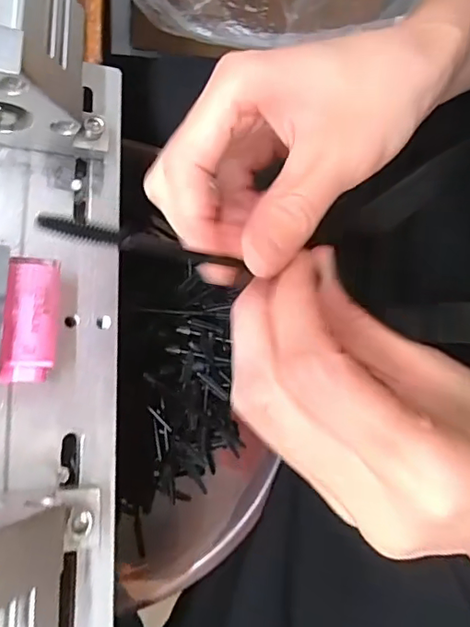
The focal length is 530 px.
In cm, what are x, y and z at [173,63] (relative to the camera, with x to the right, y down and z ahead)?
(-5.6, -24.2, 47.4)

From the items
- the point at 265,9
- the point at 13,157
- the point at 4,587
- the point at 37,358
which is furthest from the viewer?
the point at 265,9

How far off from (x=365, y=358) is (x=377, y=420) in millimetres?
40

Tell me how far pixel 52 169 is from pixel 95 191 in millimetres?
24

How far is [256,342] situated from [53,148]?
0.146m

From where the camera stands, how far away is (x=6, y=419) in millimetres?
221

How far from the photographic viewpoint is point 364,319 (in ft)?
0.637

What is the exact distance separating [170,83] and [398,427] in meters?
0.429

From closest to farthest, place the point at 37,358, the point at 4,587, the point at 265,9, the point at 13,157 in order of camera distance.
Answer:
the point at 4,587
the point at 37,358
the point at 13,157
the point at 265,9

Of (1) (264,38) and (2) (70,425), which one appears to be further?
(1) (264,38)

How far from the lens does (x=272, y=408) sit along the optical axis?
163 mm

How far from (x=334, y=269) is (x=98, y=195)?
123 mm

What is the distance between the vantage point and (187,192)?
0.172m

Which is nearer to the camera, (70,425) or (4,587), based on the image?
(4,587)

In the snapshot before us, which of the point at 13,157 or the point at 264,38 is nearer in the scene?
the point at 13,157

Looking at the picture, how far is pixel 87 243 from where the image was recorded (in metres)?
0.245

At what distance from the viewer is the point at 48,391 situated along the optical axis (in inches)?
9.28

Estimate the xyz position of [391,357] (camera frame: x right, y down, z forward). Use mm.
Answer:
(49, 11, 191)

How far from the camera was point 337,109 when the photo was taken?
0.578ft

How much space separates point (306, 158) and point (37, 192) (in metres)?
0.132

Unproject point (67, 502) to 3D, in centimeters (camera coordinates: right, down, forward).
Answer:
(-6.5, 6.9, 21.7)

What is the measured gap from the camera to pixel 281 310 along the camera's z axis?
16.4 cm

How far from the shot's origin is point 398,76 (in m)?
0.180
